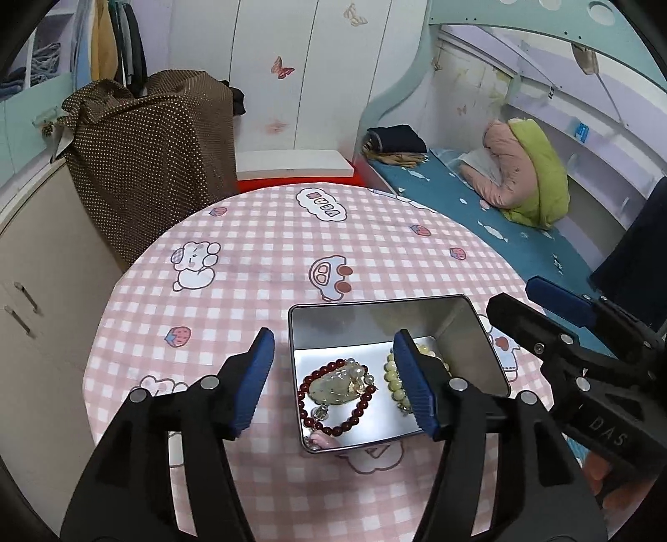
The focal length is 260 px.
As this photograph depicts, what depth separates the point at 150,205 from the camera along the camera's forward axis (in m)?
0.611

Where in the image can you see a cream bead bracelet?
(394, 375)

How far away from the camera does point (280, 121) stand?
1.230 metres

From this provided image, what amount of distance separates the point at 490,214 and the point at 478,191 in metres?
0.208

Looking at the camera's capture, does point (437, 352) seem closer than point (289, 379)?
No

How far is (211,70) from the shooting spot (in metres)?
0.894

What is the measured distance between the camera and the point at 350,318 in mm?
183

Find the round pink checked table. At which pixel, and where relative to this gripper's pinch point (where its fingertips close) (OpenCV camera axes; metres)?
(271, 246), offset (-0.074, -0.061, 0.169)

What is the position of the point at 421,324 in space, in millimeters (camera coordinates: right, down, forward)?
(77, 49, 211)

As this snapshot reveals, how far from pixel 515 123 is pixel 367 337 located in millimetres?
1565

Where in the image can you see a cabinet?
(38, 292)

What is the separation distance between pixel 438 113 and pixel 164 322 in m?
1.807

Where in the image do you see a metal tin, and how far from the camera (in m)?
(367, 321), 0.190 m

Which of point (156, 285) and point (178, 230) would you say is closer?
point (156, 285)

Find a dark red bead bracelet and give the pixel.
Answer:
(354, 421)

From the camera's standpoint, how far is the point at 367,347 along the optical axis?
0.221m

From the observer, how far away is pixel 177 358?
0.600 ft

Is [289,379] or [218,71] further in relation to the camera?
[218,71]

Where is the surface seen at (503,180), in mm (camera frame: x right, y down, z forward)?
(923, -478, 1113)

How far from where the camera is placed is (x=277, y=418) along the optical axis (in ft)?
0.545

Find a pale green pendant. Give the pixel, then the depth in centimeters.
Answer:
(334, 382), 18.6 centimeters

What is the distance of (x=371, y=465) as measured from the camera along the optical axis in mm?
148

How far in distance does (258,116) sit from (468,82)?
1.393 metres
